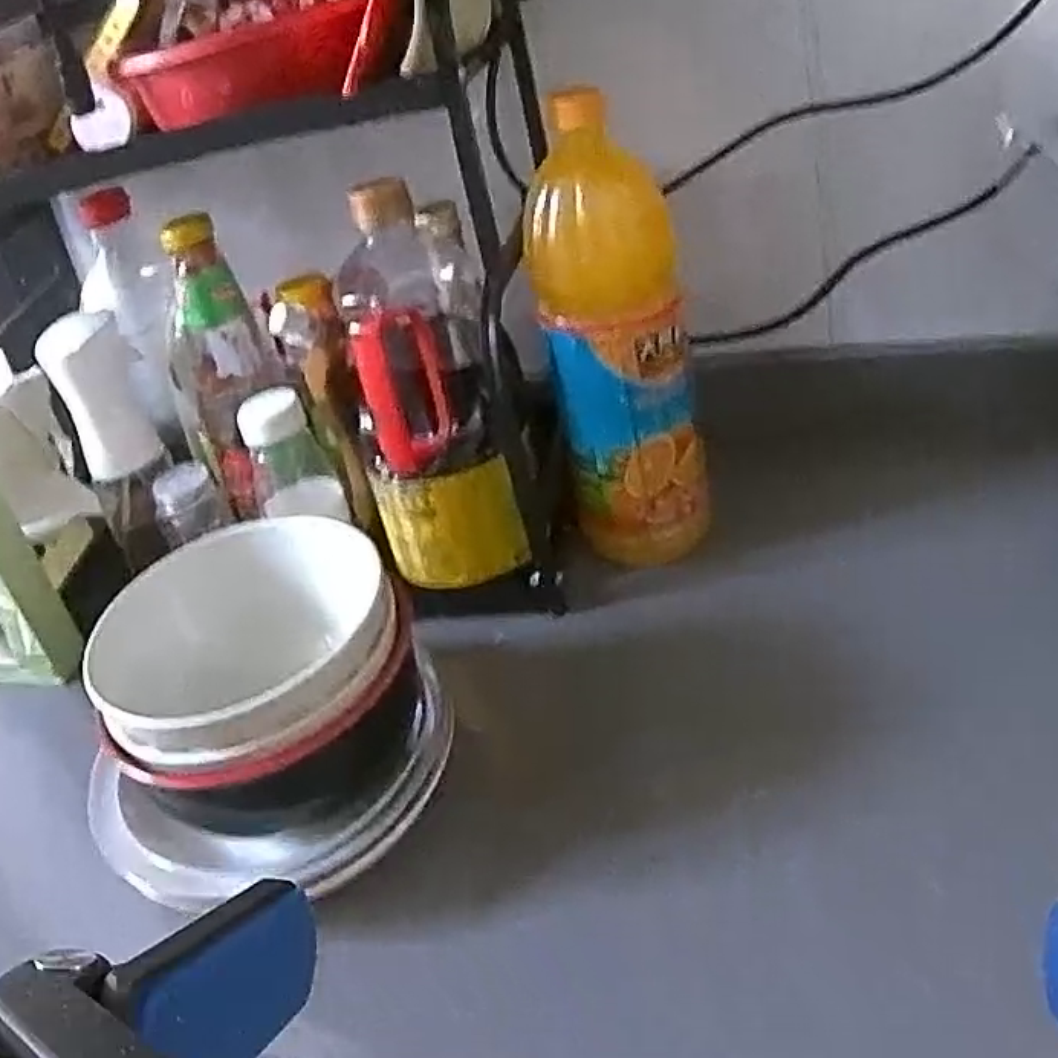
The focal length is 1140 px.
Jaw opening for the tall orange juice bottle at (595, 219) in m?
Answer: 0.075 m.
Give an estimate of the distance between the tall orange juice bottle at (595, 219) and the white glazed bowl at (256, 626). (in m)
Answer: 0.271 m.
